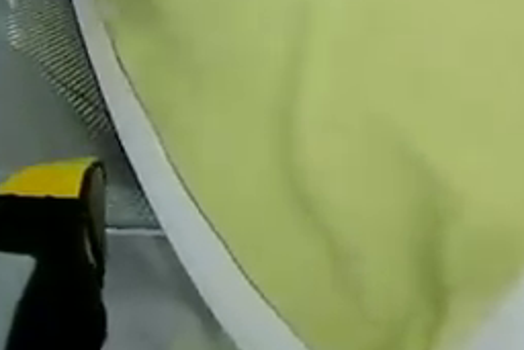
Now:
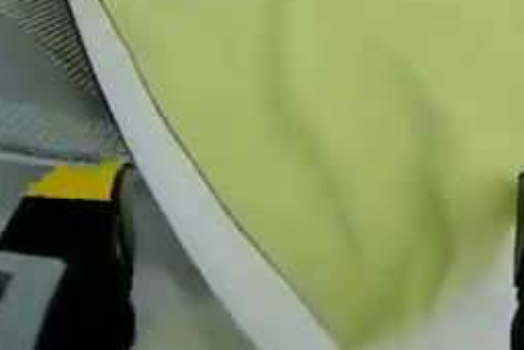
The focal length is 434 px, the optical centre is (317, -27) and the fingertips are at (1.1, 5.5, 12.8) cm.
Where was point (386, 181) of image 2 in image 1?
[388, 246]
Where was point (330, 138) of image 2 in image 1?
[336, 204]
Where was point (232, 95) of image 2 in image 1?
[245, 156]
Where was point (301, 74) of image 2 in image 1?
[311, 139]
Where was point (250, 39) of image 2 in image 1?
[261, 108]
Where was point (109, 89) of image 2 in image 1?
[127, 142]
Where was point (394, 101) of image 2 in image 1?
[397, 172]
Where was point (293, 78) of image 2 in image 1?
[304, 143]
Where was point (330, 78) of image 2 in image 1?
[337, 148]
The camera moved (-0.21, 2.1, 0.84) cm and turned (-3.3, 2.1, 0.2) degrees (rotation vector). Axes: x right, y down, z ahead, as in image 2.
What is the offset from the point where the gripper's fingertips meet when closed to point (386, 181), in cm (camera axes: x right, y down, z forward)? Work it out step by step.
In image 1: (388, 246)
Lens distortion: too large to triangulate
Depth by eye ≈ 12.6 cm
Right of the camera ≈ 2.2 cm
Down from the camera ≈ 6.6 cm
From the fingertips = (right, down, depth) - fingertips = (2.2, 6.6, 12.6) - (1.1, 5.5, 12.8) = (1.1, 1.1, -0.2) cm
Between the fingers? maybe
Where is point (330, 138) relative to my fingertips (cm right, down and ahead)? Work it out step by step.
In image 1: (336, 204)
Lens distortion: too large to triangulate
Depth by eye ≈ 13.8 cm
Right of the camera ≈ 0.4 cm
Down from the camera ≈ 5.5 cm
From the fingertips = (right, down, depth) - fingertips = (0.4, 5.5, 13.8) - (1.1, 5.5, 12.8) = (-0.7, 0.0, 1.0) cm
Between the fingers? maybe
